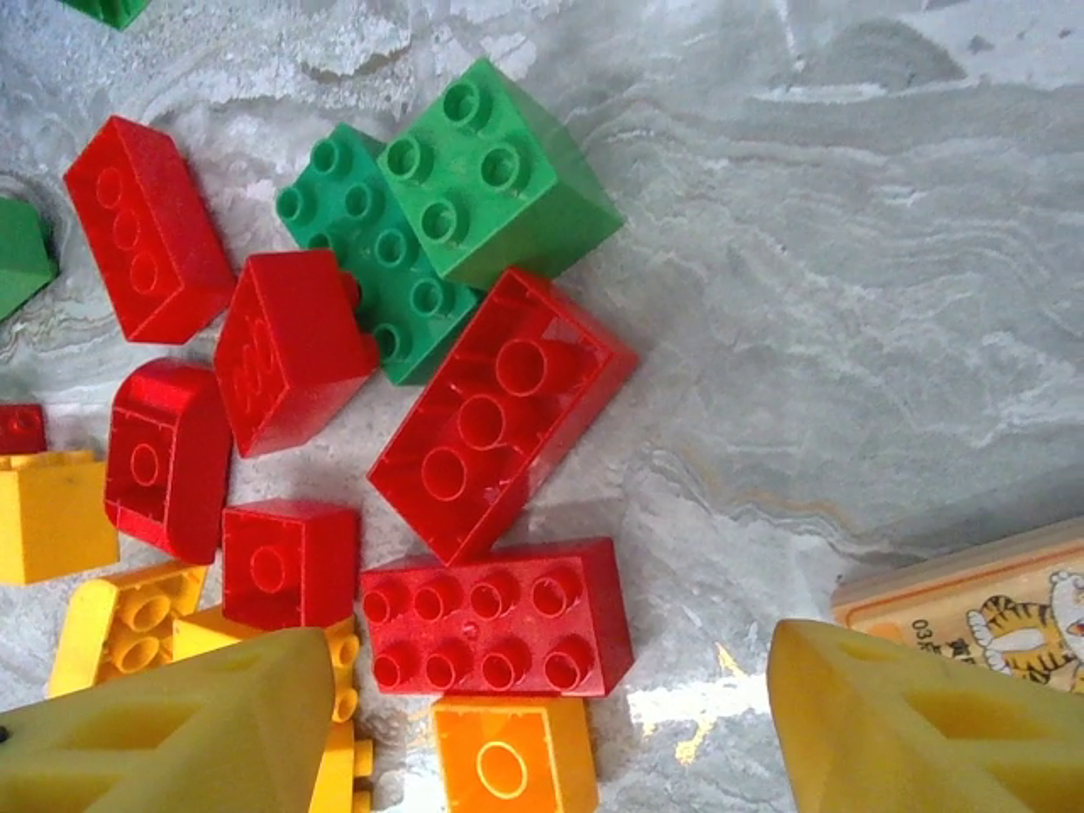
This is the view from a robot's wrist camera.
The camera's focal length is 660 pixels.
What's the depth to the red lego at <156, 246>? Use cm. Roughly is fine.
approximately 19 centimetres

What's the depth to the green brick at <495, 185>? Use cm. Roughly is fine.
approximately 13 centimetres

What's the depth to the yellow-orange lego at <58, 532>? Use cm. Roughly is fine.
approximately 23 centimetres

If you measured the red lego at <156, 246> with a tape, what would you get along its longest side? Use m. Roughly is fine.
approximately 0.07 metres

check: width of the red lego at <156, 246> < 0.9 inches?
no

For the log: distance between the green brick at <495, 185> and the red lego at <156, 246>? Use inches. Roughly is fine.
approximately 5 inches

